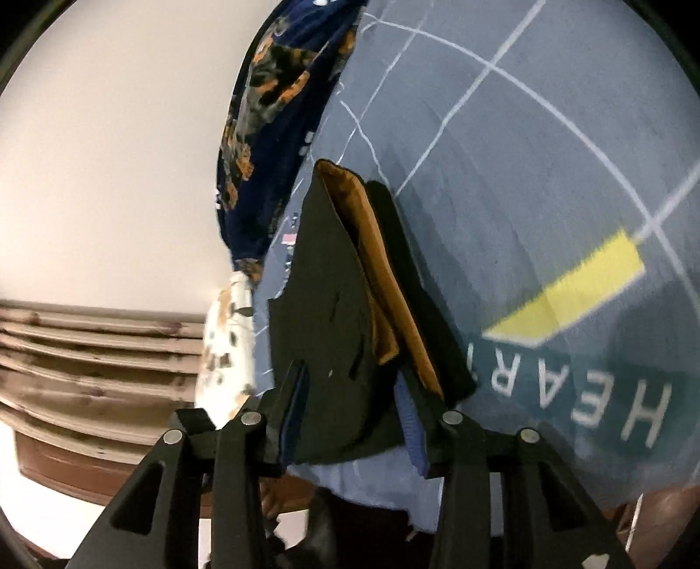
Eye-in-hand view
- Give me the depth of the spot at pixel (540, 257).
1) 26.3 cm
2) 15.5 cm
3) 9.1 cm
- 3
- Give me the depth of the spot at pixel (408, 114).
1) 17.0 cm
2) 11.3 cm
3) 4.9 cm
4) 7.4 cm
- 1
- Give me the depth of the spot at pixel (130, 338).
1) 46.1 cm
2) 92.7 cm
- 2
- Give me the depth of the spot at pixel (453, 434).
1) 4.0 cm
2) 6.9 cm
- 2
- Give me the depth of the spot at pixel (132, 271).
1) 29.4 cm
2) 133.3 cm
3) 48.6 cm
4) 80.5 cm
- 4
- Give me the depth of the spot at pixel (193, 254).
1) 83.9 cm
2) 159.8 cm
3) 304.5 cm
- 1
